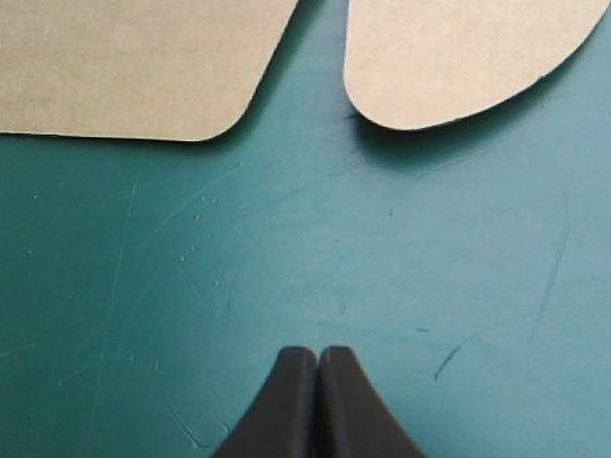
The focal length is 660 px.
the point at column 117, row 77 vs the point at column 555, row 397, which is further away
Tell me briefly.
I think the point at column 117, row 77.

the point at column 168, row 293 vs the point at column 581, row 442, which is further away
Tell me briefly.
I think the point at column 168, row 293.

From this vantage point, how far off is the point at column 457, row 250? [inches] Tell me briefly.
Maybe 8.2 in.

